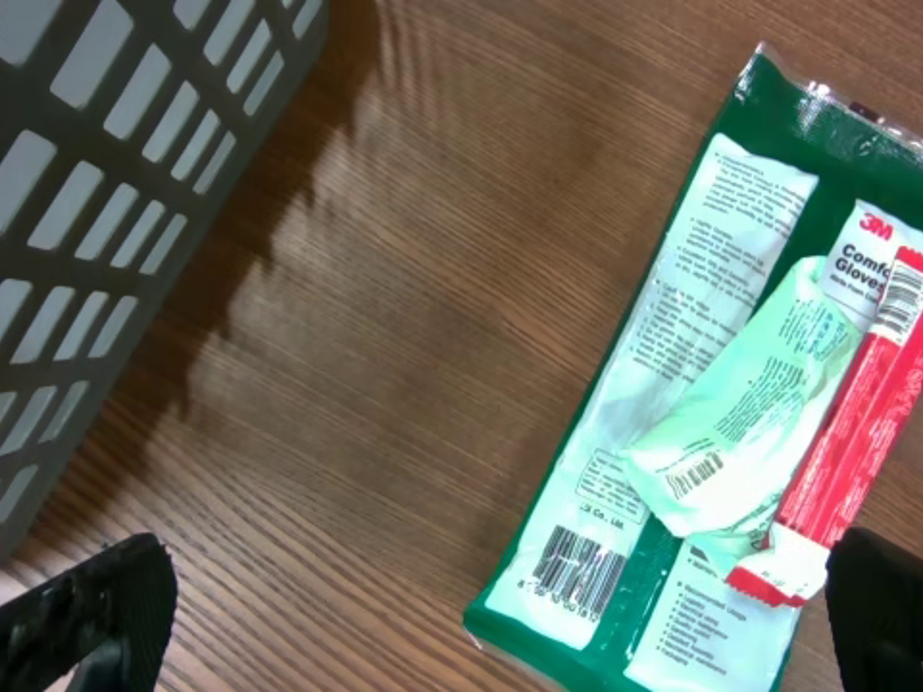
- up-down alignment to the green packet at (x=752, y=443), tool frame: down 2.7 inches
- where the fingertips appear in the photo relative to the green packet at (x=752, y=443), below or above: below
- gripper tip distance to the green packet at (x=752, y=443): 7.1 inches
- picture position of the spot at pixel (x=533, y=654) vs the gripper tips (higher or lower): lower
